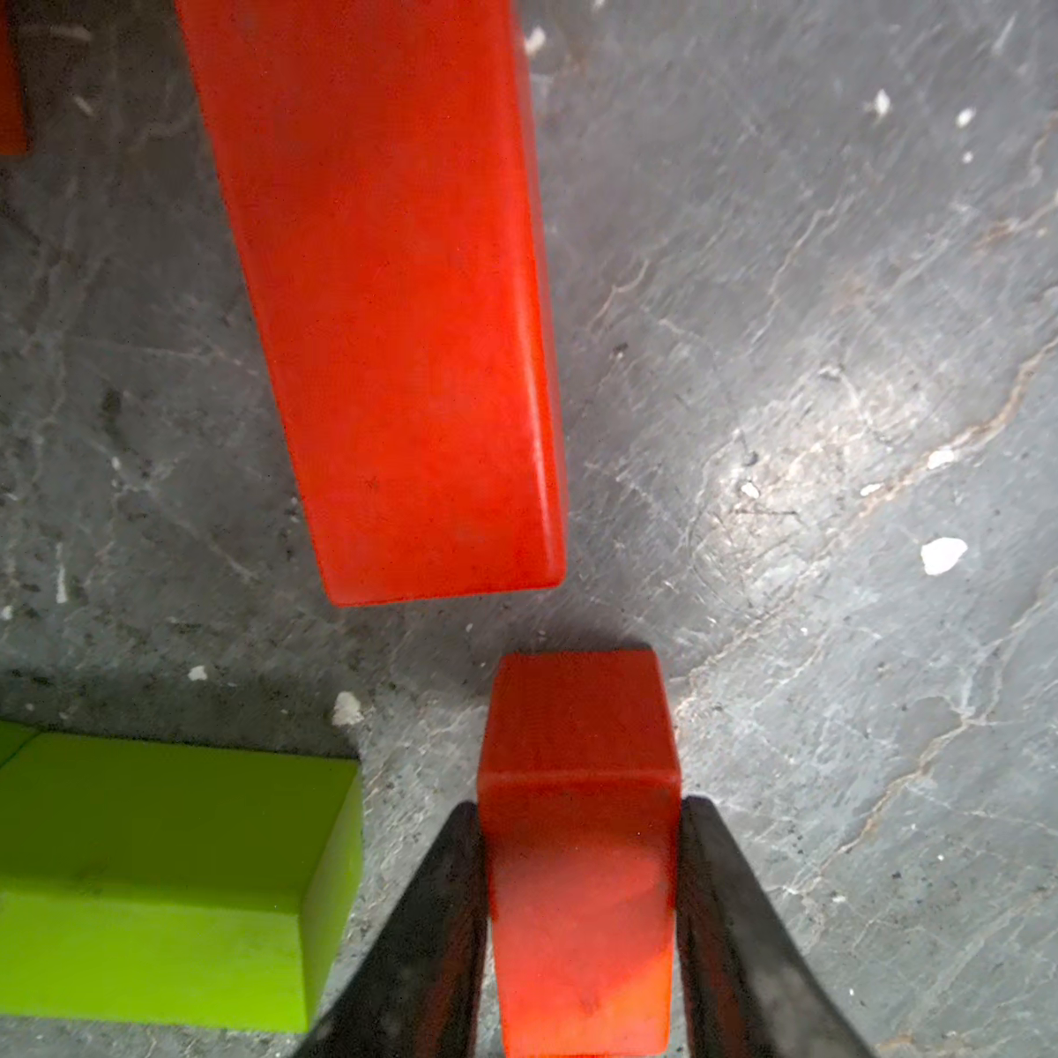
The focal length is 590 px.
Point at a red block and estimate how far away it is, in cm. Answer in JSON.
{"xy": [363, 100], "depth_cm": 5.4}
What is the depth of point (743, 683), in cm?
11.3
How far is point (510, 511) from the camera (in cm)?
6.8
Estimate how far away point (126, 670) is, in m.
0.109
